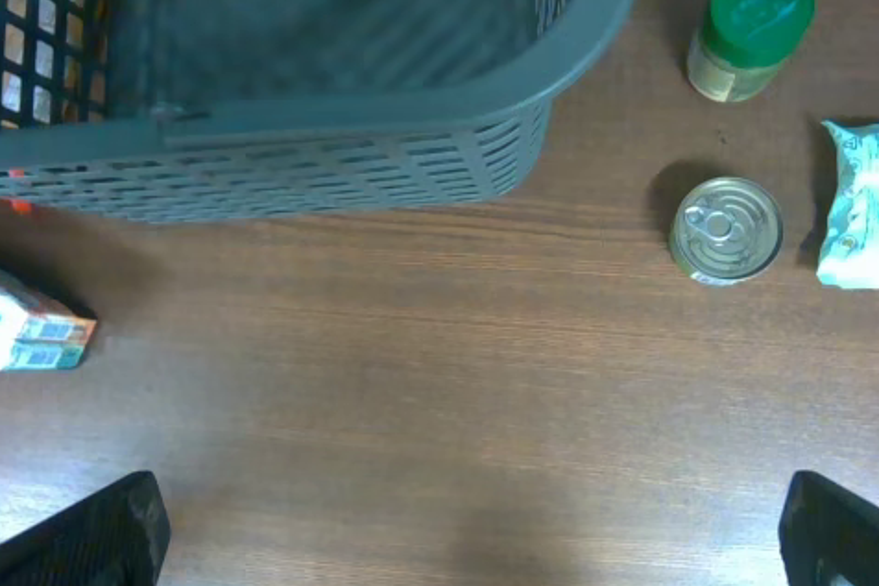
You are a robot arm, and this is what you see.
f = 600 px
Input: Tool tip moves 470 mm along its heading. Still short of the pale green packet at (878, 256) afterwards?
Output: No
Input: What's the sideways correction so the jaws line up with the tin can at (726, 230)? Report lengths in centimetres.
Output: right: 17.7
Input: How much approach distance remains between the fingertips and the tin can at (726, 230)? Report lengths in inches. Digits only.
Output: 13.2
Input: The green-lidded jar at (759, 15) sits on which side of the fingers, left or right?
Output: right
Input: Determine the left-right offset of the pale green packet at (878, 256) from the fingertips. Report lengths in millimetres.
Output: right: 278
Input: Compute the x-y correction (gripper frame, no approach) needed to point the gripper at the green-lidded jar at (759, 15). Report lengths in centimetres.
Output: right: 18.4; up: 6.8
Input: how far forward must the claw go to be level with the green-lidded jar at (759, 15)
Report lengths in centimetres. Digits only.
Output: 35.8
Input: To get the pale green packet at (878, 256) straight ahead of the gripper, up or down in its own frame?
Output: down
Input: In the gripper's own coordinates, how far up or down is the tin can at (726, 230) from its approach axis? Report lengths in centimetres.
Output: down: 7.3
